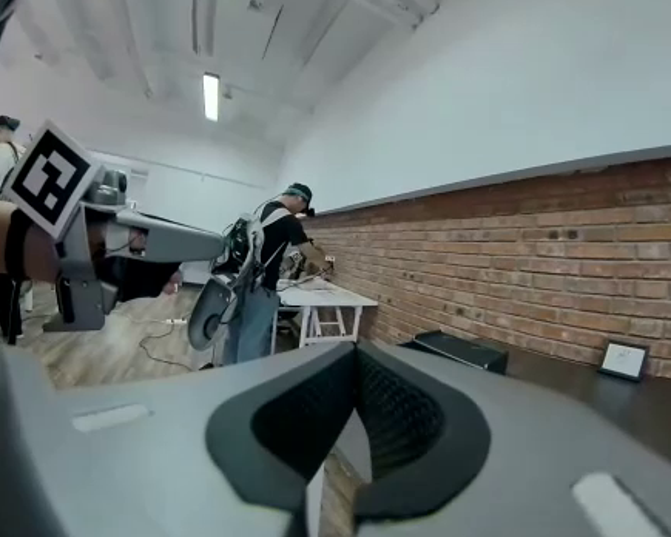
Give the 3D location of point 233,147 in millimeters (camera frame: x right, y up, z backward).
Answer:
(-2019, 2260, -3933)

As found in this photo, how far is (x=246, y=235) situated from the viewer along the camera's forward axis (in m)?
1.250

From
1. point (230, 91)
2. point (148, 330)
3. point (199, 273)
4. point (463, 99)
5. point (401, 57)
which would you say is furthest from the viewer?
point (199, 273)

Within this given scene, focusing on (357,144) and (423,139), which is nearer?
(423,139)

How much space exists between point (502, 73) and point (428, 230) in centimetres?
84.9

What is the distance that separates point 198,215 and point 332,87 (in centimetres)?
322.8

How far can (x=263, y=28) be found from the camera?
1300 millimetres

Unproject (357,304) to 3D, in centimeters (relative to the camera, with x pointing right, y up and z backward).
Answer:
(12.9, -22.2, -141.9)

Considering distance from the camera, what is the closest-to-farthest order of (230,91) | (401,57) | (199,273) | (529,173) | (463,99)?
(529,173), (463,99), (401,57), (230,91), (199,273)

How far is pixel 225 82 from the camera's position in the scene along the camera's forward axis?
7.715ft

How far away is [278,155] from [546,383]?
495.0 cm

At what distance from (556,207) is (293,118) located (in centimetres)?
372.0

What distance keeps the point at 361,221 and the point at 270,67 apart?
2.324 metres

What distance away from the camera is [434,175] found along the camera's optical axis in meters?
0.988

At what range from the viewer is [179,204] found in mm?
3775

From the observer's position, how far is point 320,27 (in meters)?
1.521

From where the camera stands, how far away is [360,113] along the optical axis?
1697 mm

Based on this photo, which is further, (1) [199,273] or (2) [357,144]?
(1) [199,273]

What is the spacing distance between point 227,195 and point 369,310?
376.7cm

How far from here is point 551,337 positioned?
2.042 ft

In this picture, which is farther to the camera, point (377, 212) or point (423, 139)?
point (377, 212)

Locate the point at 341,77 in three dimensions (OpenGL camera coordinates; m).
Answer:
(0.034, 2.206, -2.158)

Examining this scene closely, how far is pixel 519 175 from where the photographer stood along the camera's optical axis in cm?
66.2
